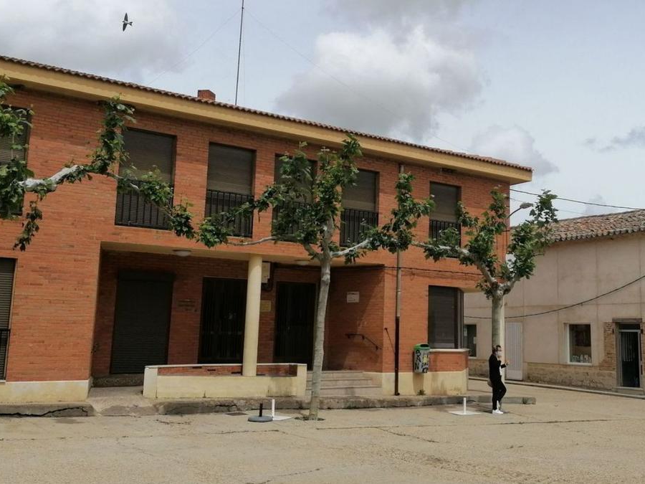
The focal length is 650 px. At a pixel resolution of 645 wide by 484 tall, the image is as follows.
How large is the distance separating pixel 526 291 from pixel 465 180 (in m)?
8.11

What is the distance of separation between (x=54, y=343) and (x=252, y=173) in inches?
222

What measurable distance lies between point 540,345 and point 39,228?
17906 mm

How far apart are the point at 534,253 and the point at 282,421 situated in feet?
24.6

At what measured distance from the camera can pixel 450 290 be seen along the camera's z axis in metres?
18.1

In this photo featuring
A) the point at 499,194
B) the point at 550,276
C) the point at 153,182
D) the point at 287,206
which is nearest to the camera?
the point at 153,182

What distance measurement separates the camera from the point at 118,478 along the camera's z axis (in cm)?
725

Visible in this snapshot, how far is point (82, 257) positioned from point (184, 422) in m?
3.94

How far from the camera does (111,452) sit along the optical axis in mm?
8669

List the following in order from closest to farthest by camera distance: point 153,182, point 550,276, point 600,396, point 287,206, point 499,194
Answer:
1. point 153,182
2. point 287,206
3. point 499,194
4. point 600,396
5. point 550,276

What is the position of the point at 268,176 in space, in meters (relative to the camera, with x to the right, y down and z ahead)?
(-1.27, -1.53, 15.31)

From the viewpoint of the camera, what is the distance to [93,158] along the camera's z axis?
10.6 metres

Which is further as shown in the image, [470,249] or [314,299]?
[314,299]

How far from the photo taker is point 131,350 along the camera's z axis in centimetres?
1511

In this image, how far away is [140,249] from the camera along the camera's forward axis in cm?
1423

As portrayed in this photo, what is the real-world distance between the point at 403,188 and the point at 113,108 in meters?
6.07

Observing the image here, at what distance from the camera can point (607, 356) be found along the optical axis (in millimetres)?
21278

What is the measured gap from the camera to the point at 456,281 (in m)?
17.9

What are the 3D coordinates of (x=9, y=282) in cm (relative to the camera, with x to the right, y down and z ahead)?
(-591, 77, 1246)

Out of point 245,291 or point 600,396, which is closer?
point 245,291

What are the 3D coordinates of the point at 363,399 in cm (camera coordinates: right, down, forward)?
(94, 355, 1467)

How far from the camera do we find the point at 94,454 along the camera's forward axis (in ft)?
27.9

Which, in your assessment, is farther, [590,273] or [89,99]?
[590,273]
